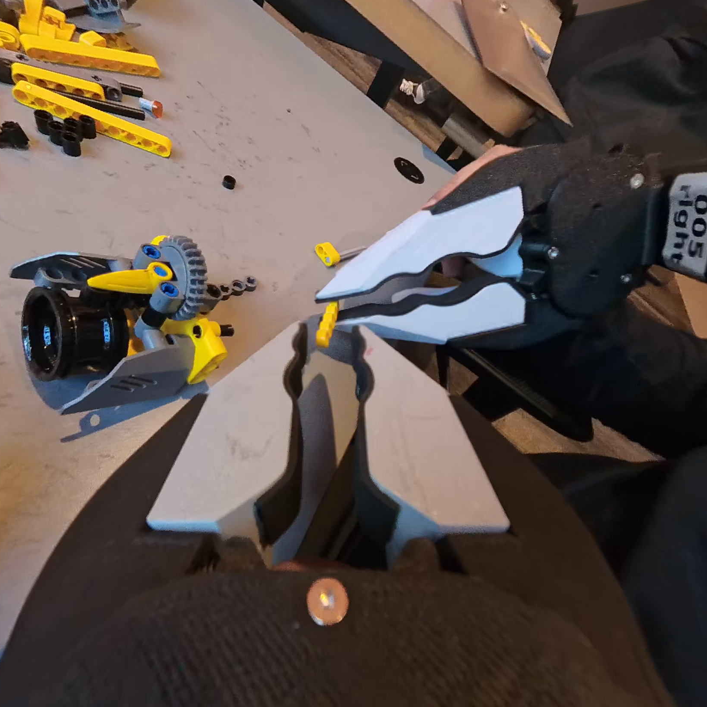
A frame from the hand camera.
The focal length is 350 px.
Report the depth value at pixel 703,344. Measure in cm.
31.4 cm.

Report the depth value at the grey scuffed table at 240,126. Measure in cm.
24.7 cm.

Report the depth value at pixel 206,62. Measure in cm.
26.4 cm.

